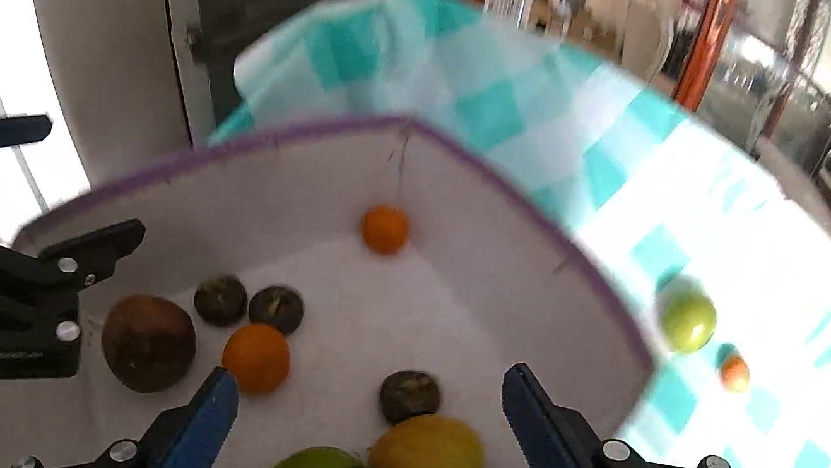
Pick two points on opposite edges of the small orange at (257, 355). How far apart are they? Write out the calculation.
Physical size ≈ 4.3 cm
Opposite edges: (237, 329), (279, 385)
Apparent size = √((279 - 237)² + (385 - 329)²) = 70 px
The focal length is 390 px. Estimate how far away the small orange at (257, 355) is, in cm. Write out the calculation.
Distance = focal length · physical size / apparent size = 390 · 4.3 / 70 = 24.0 cm
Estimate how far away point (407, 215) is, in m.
0.328
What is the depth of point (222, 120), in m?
0.517
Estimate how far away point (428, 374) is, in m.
0.242
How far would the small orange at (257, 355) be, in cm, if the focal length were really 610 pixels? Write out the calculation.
Distance = focal length · physical size / apparent size = 610 · 4.3 / 70 = 37.5 cm
